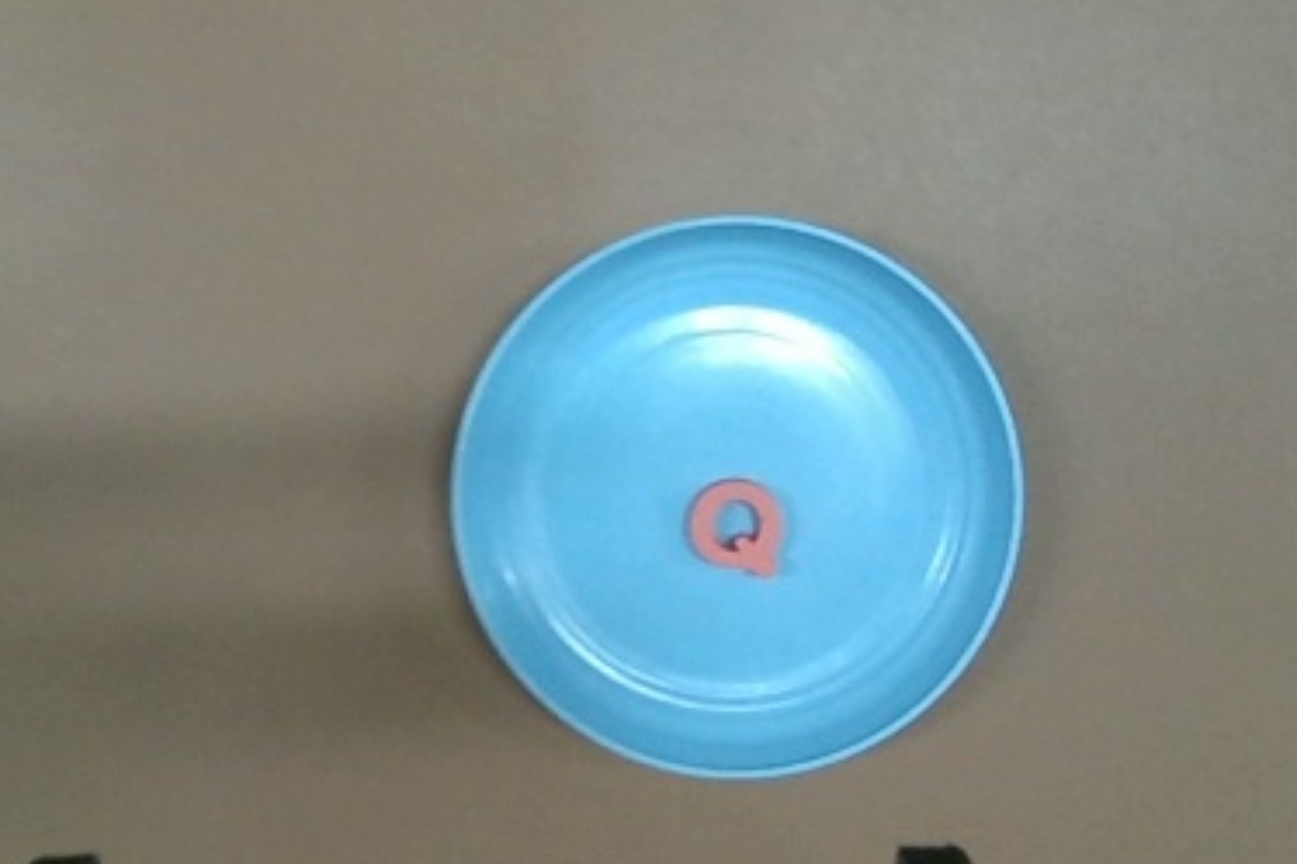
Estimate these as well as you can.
So how far away from us is the blue plate in this picture?
48.5cm

Edge to edge, how wide is the blue plate?
19.8cm

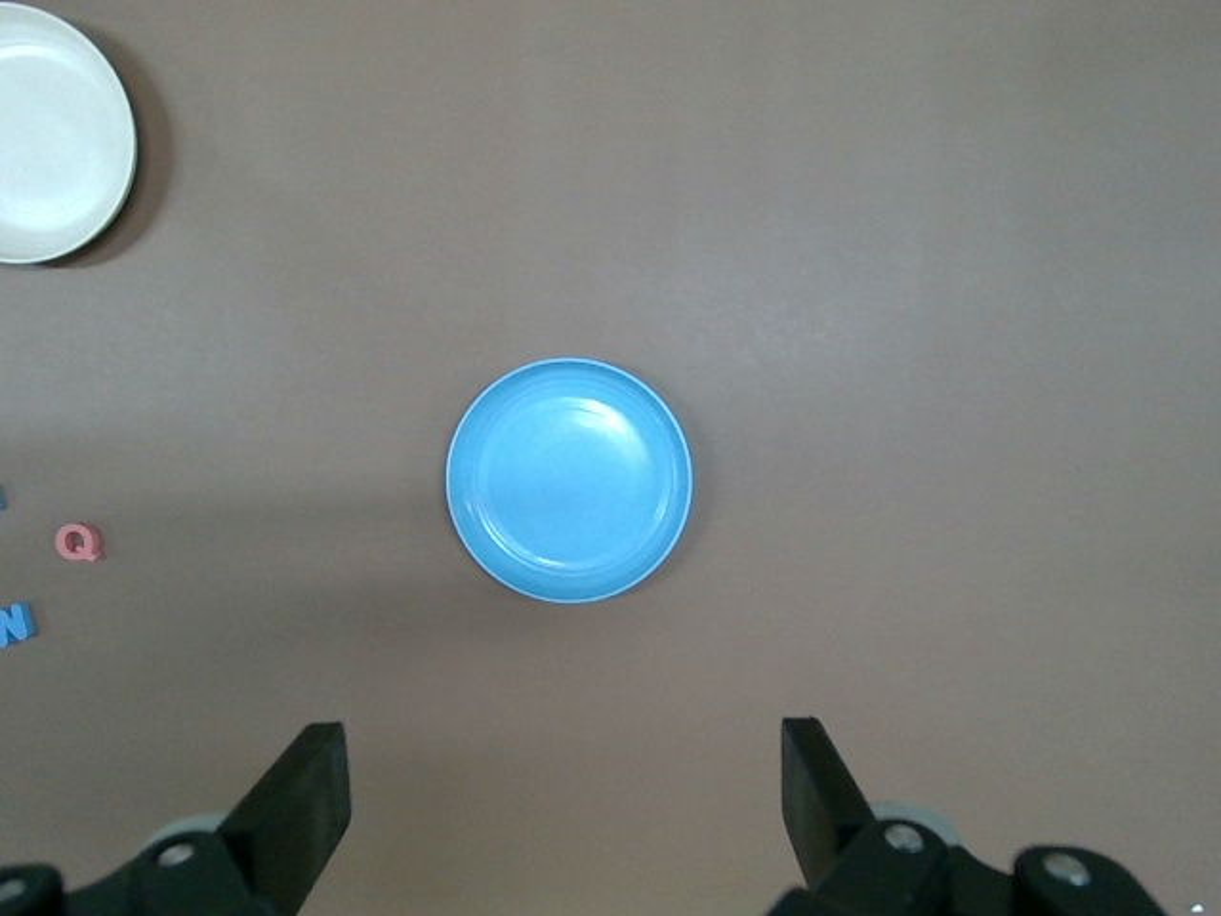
So how far away from us is the blue plate in this picture?
60.8cm

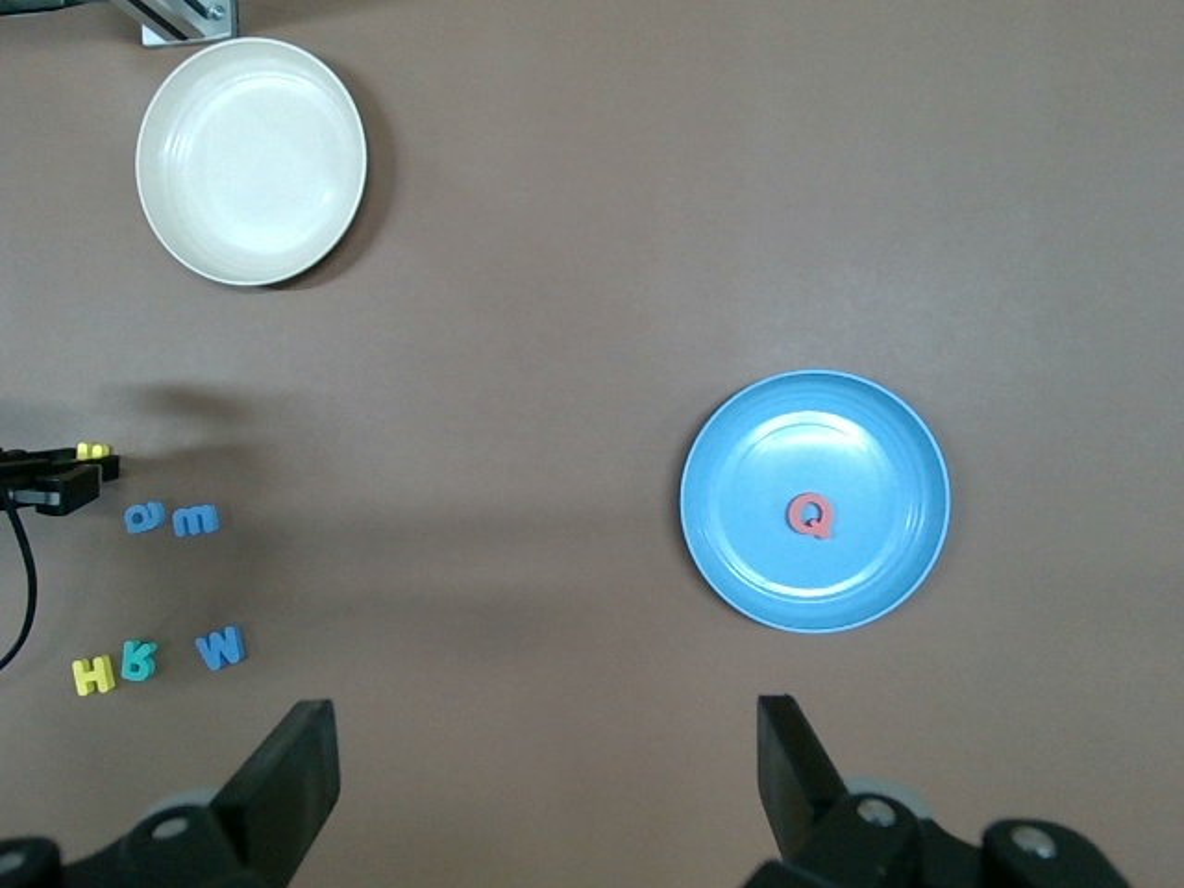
So how far away from us is the blue plate in this picture?
55.0cm

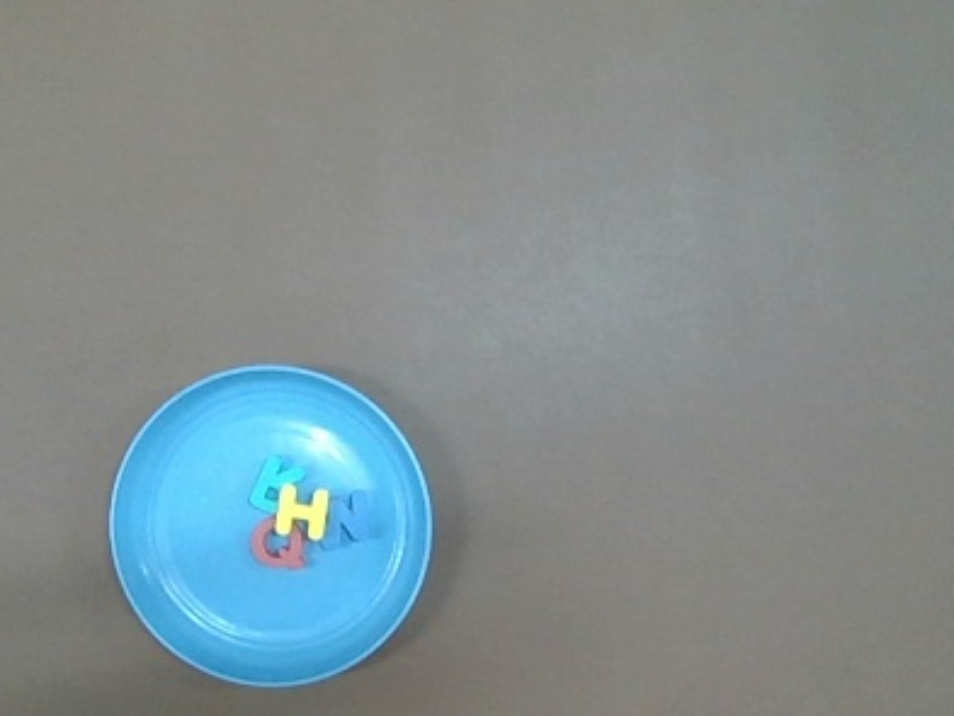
So how far away from us is the blue plate in this picture?
59.0cm

